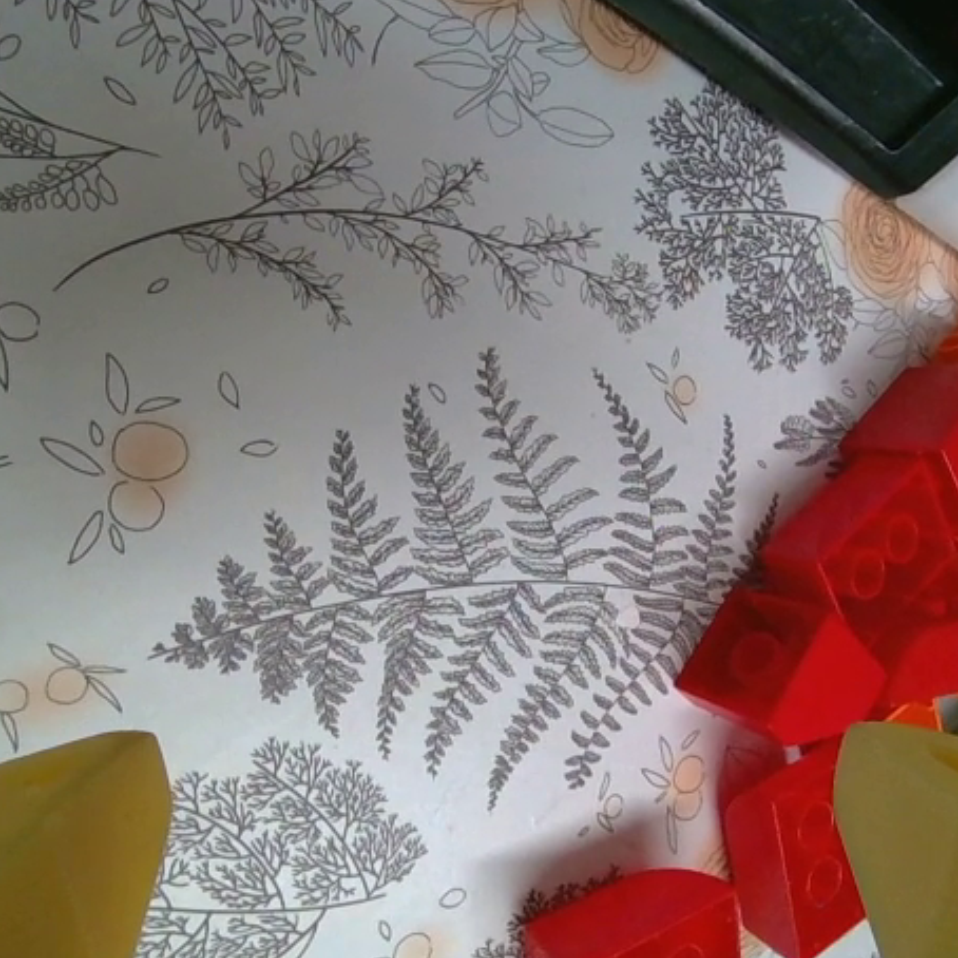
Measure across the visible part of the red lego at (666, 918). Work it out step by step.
True span ≈ 4.7 cm
Opposite edges: (537, 918), (737, 918)
Span in pixels = 737 − 537 = 200 px
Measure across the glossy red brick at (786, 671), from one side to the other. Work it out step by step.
True span ≈ 3.3 cm
Opposite edges: (757, 731), (819, 606)
Span in pixels = √((819 − 757)² + (731 − 606)²) = 140 px
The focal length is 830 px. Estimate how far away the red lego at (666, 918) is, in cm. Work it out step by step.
Depth = focal length × true span ÷ span in pixels = 830 × 4.7 ÷ 200 = 19.5 cm
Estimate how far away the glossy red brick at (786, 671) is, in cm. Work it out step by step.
Depth = focal length × true span ÷ span in pixels = 830 × 3.3 ÷ 140 = 19.6 cm
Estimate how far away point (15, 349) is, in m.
0.137
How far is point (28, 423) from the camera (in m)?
0.139
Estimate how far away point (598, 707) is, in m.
0.199
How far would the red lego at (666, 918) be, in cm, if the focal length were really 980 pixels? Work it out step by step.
Depth = focal length × true span ÷ span in pixels = 980 × 4.7 ÷ 200 = 23.0 cm
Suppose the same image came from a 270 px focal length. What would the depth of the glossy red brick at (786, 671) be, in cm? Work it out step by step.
Depth = focal length × true span ÷ span in pixels = 270 × 3.3 ÷ 140 = 6.4 cm
